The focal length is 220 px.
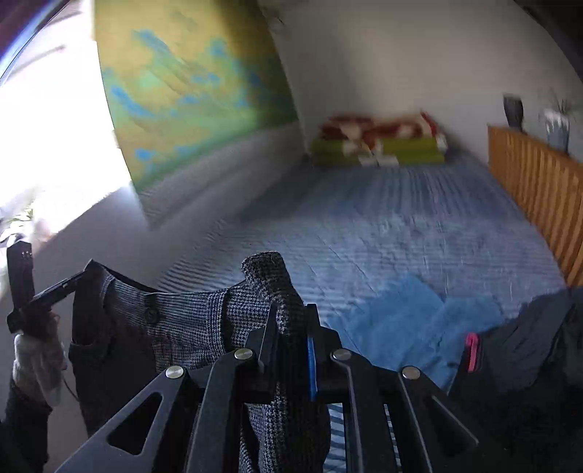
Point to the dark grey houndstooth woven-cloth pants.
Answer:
[190,324]

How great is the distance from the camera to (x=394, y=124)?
3.785ft

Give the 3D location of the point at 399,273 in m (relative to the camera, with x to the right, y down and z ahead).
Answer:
(0.271, 0.075, 0.526)

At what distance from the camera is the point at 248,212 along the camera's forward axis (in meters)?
1.122

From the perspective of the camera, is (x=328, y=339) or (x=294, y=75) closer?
(x=328, y=339)

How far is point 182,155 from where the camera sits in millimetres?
809

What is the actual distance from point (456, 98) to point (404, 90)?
1.426 ft

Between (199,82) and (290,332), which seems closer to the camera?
(290,332)

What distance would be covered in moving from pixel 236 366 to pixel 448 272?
57.2cm

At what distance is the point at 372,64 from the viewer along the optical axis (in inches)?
47.91

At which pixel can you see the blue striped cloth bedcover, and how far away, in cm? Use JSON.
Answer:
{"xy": [401, 226], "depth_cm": 68.1}

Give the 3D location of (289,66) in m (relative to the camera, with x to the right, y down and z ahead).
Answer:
(-0.029, -1.484, 1.434)

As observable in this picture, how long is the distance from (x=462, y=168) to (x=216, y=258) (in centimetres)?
131.9

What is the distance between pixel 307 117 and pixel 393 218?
1411 millimetres

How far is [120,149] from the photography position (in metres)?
0.547

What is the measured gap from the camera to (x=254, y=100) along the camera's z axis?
122.0 cm

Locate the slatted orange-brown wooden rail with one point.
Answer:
(539, 175)

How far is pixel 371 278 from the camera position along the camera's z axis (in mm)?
544

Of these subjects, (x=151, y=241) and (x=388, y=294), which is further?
(x=151, y=241)

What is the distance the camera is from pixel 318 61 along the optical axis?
1342 millimetres
